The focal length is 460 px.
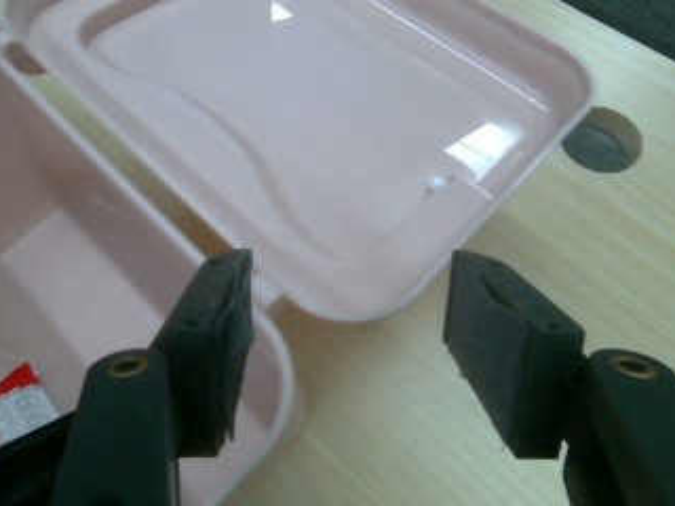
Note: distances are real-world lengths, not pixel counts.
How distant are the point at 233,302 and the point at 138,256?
0.22 m

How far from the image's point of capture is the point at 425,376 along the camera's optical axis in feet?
0.81

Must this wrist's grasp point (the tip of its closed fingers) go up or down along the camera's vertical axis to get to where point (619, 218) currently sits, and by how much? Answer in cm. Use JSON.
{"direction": "up", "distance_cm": 2.7}

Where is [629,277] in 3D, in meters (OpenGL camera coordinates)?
(0.162, -0.014, -0.265)

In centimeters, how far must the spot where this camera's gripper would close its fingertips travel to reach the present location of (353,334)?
14.8

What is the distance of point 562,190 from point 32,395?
0.33 meters

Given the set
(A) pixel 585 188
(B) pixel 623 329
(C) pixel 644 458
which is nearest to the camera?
(C) pixel 644 458

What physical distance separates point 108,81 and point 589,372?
210 millimetres

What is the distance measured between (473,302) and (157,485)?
2.51 inches

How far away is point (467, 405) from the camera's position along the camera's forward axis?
0.791 feet

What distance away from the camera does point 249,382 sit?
0.798 feet

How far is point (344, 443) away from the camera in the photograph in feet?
0.77

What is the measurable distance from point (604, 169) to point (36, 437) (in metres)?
0.32

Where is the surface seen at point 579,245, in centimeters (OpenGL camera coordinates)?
(13.8, 0.4, -27.2)

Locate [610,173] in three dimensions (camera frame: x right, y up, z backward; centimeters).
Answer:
(16.6, 4.8, -28.9)

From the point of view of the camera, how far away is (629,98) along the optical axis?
30.8 cm

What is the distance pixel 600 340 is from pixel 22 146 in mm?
326

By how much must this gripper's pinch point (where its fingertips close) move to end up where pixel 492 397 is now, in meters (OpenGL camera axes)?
(0.026, -0.019, 0.031)

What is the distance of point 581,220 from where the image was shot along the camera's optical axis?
0.913 ft

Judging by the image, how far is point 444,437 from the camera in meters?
0.23

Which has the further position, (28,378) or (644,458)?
(28,378)

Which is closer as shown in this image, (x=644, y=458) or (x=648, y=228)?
(x=644, y=458)

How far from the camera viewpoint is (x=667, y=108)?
0.998ft

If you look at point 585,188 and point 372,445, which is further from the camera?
point 585,188

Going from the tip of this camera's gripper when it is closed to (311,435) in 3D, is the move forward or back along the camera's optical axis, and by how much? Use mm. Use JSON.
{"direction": "forward", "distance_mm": 123}

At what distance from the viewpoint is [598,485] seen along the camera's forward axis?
6.5cm

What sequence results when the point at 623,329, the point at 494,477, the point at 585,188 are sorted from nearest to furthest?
the point at 494,477 → the point at 623,329 → the point at 585,188
